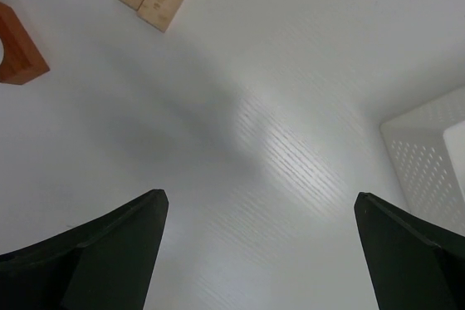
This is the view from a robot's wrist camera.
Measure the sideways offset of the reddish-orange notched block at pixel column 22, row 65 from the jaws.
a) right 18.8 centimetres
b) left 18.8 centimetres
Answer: b
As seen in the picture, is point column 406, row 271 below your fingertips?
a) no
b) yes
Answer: b
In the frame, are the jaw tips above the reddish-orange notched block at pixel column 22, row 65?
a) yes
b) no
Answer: b
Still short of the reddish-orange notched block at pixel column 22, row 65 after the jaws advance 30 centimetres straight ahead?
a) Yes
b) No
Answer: b
